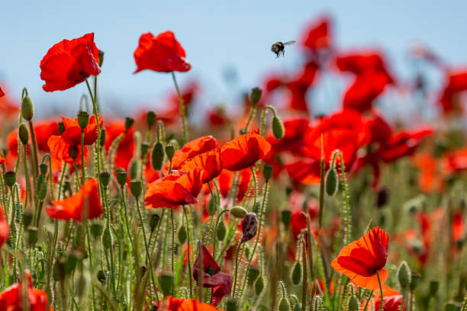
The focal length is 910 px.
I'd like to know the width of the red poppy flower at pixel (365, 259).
0.063 metres.
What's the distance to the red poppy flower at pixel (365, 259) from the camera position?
0.965 metres.
